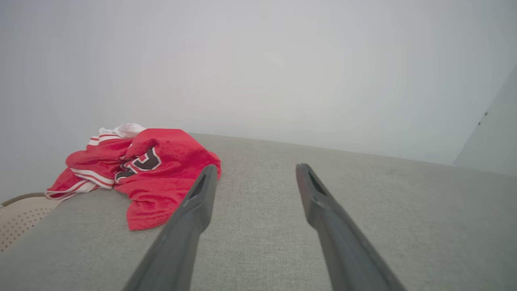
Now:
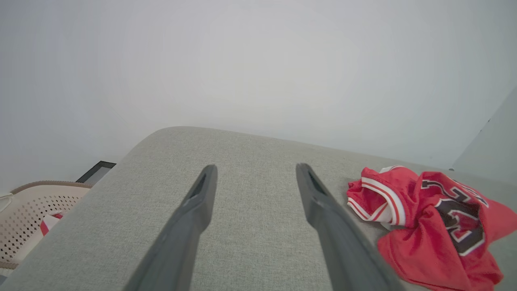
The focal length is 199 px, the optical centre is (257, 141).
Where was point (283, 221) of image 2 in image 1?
[265, 218]
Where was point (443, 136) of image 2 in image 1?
[441, 133]
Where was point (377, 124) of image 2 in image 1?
[370, 123]
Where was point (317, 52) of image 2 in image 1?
[303, 53]
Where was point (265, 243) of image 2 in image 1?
[244, 240]
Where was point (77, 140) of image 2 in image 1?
[71, 153]
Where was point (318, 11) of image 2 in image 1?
[300, 12]
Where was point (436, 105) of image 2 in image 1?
[429, 100]
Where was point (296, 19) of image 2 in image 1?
[280, 21]
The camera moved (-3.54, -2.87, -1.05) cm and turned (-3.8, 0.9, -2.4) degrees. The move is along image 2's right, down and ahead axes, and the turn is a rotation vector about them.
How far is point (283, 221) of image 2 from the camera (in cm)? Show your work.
Same point in image 1: (265, 218)
Lens distortion: small
Without the rotation = (265, 218) rotated by (3.8, -0.9, 2.4) degrees = (259, 203)
Shift in x = 259 - 283 = -24 px
Pixels from centre = 259 - 257 = 2 px
Depth = (focal length * move right - pixels from centre * move ahead) / shift = (199 * (-3.54) - 2 * (-1.05)) / (-24) = (-704.46 - (-2.1)) / (-24) = -702.36 / (-24) = 29.3 cm
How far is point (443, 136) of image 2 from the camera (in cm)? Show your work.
Same point in image 1: (441, 133)
Lens distortion: too large to triangulate
Depth by eye: about 65.3 cm
